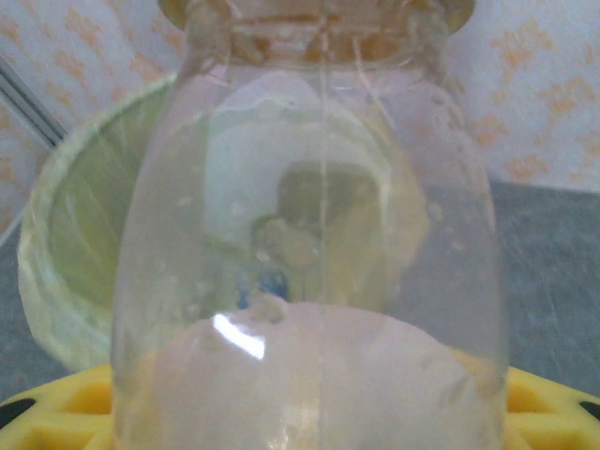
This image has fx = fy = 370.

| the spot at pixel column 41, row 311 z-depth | 21.5 centimeters |
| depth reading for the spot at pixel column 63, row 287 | 22.1 centimeters |
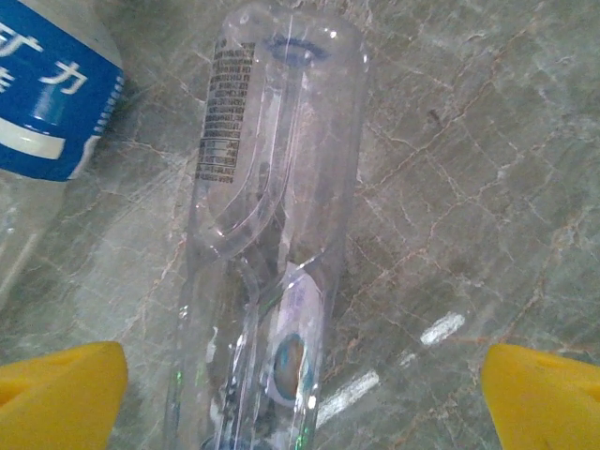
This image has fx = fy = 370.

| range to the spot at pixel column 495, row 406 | 8.9 centimeters |
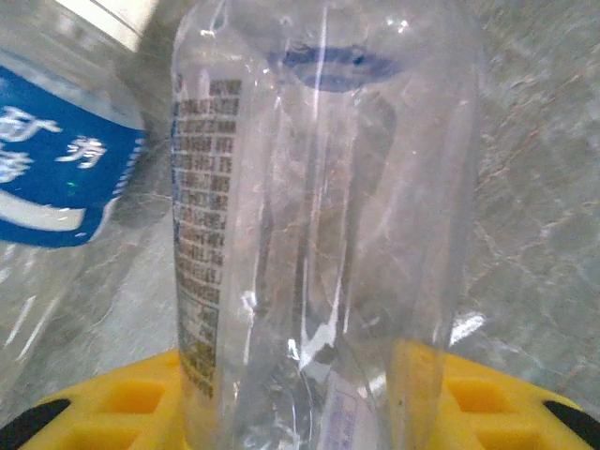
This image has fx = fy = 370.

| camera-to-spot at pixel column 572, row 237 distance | 14.6 centimeters |
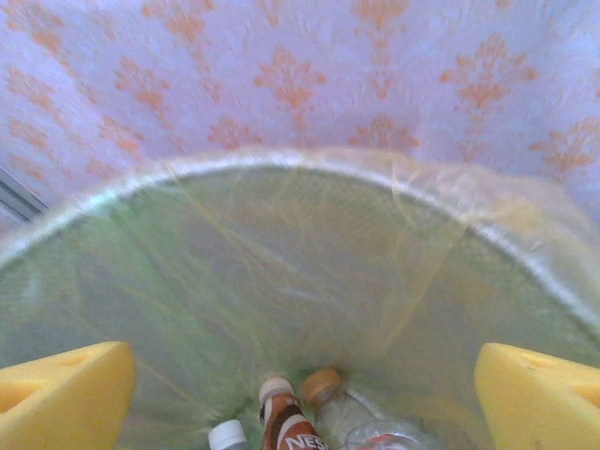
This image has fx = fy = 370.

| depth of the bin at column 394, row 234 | 14.6 centimeters |
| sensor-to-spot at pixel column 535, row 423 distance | 7.1 centimeters |
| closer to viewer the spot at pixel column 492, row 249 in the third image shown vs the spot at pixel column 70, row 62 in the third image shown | The spot at pixel column 70, row 62 in the third image shown |
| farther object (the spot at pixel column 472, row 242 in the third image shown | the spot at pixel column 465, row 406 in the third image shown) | The spot at pixel column 472, row 242 in the third image shown |
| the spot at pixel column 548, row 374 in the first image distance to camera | 41.6 centimeters |
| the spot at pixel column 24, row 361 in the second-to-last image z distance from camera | 13.9 centimeters |
